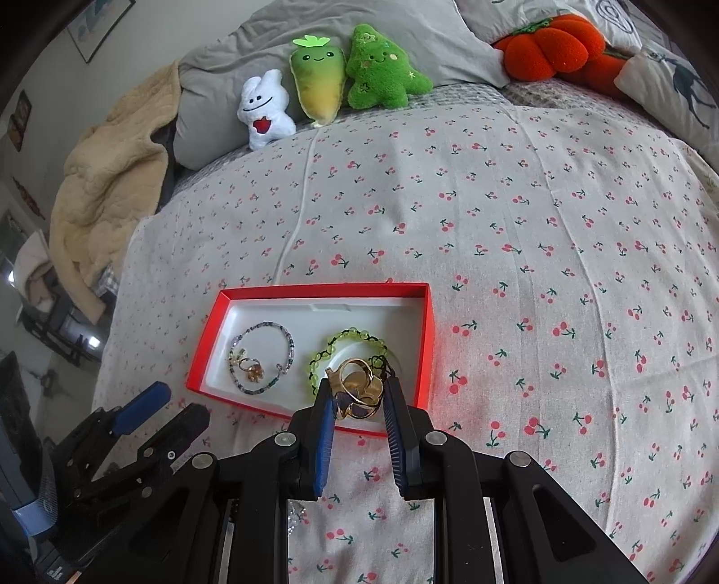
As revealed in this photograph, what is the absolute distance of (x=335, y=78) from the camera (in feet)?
1.27

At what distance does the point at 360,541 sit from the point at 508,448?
0.12m

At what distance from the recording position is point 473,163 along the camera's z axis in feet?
0.85

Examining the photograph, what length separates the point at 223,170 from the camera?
40.7 centimetres

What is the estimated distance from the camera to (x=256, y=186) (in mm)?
362

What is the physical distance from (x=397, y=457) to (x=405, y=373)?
85 millimetres

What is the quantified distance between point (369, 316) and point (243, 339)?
108mm

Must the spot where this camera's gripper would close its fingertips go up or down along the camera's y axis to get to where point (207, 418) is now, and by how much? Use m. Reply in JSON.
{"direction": "down", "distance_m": 0.026}

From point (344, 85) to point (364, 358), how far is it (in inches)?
21.53

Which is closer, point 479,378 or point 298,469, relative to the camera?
point 298,469

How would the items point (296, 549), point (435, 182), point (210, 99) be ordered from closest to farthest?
point (296, 549) < point (435, 182) < point (210, 99)

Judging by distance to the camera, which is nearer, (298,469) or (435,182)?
(298,469)

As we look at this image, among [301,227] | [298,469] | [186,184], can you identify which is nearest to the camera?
[298,469]

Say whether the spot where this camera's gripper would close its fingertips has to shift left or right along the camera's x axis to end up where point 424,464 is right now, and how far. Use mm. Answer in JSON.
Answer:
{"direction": "right", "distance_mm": 17}

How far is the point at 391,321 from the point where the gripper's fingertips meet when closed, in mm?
62

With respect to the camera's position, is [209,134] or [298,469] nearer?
[298,469]

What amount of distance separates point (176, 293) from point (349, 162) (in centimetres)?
30.8

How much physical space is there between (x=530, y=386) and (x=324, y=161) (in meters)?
0.35

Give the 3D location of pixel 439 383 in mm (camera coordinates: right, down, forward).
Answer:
(55, 47, 184)

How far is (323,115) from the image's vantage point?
43.8 centimetres

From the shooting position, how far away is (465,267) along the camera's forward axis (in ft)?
0.69

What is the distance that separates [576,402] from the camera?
13.8cm

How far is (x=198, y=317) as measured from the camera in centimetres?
29.9

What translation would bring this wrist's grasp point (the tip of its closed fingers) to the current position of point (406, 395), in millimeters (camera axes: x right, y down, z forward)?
(25, 8, 22)

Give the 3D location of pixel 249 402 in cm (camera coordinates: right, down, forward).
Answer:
(-7.8, 6.0, 17.6)

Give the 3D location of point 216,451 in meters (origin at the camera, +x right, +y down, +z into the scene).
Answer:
(-0.130, 0.122, 0.203)

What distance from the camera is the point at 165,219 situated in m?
0.45
